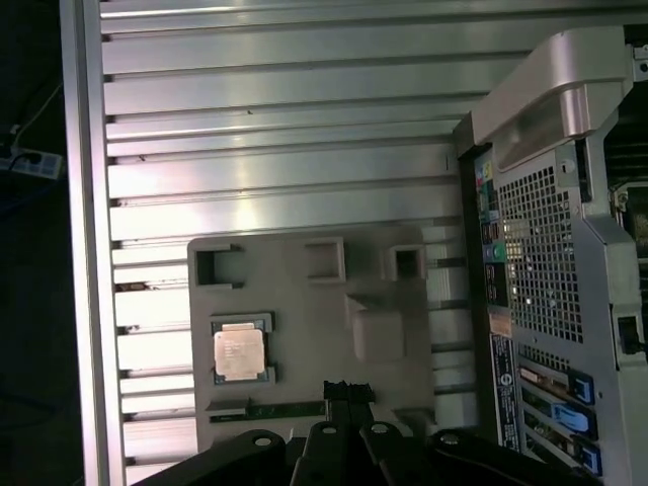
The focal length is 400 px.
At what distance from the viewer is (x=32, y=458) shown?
1.167m

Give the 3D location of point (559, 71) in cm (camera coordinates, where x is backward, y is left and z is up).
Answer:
(-22.0, -13.1, 9.8)

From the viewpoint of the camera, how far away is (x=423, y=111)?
0.384m

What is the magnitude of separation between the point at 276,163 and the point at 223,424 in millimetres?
243

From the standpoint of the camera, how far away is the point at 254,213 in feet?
1.230

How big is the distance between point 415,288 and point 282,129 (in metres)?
0.195

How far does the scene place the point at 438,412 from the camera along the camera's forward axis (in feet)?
1.224

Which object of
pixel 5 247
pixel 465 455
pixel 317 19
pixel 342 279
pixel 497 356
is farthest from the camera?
pixel 5 247

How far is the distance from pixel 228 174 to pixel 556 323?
0.964 feet

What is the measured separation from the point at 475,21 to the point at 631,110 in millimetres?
163

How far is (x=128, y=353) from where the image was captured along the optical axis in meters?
0.367

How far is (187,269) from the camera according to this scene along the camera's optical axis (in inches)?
14.55

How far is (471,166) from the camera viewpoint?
36.4 cm

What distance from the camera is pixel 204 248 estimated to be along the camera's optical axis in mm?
330

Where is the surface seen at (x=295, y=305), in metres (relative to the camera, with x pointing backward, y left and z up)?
(-0.366, 0.026, -0.052)

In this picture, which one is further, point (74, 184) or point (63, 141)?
point (63, 141)

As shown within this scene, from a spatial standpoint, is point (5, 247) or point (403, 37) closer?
point (403, 37)
